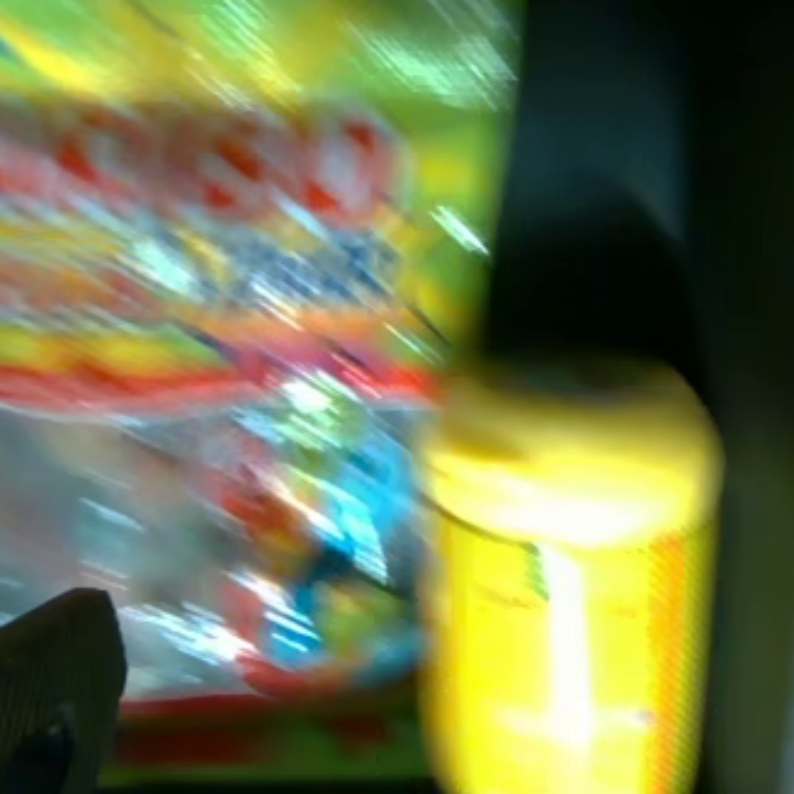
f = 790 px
Q: Where's the Haribo bag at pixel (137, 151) relative to the claw, left or right?
A: Confirmed: left.
Q: Forward distance along the gripper's axis, fingertips to the Haribo bag? I need it in inches. A rough figure will do.
A: About 3 inches, forward only.
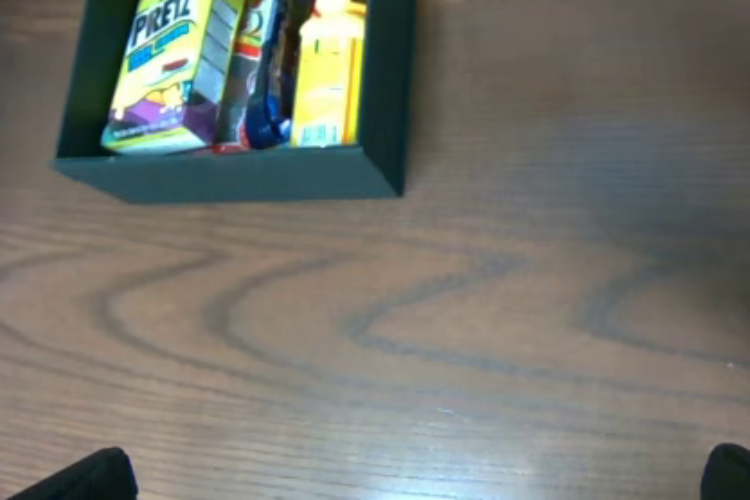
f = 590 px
Q: Where's the box at pixel (349, 171) relative to the claw, left or right?
A: Confirmed: left.
Q: Forward distance along the gripper's axis, fingertips to the box at pixel (349, 171)? I need it in inches. A rough figure will do.
A: About 10 inches, forward only.
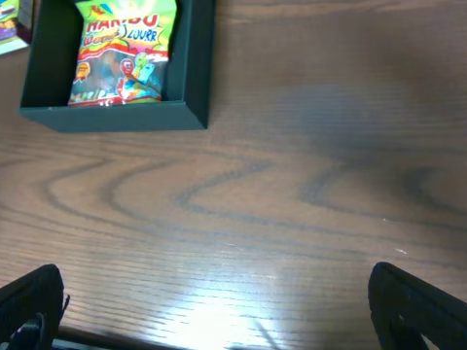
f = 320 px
Q: Where's the packet at pixel (128, 24) relative to the claw, left or right?
A: Confirmed: left.
Q: Forward distance along the gripper's axis, fingertips to the packet at pixel (128, 24)? I need it in inches. A rough figure will do.
A: About 15 inches, forward only.
